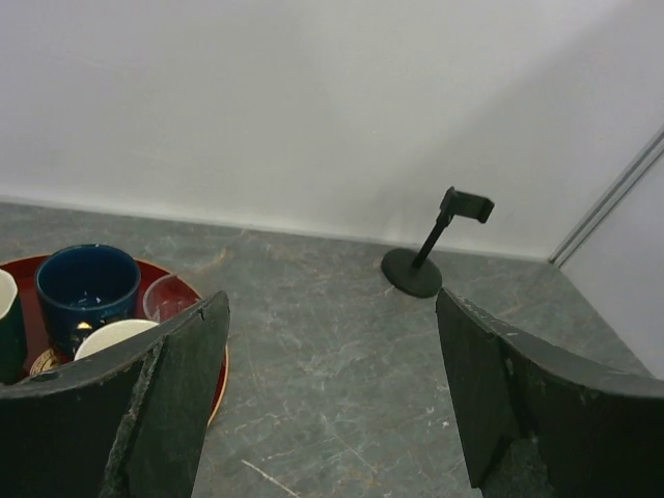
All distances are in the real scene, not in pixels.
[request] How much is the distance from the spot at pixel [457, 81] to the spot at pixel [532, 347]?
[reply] roughly 619 millimeters
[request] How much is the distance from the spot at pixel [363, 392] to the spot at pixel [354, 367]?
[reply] roughly 36 millimeters
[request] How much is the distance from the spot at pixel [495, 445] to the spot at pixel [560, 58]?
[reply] roughly 725 millimeters
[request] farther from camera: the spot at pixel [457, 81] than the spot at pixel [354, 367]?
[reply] yes
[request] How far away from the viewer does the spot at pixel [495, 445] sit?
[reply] roughly 96 millimeters
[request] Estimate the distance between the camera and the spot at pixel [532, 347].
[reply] roughly 94 millimeters
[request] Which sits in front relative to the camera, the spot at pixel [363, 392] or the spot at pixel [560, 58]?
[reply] the spot at pixel [363, 392]
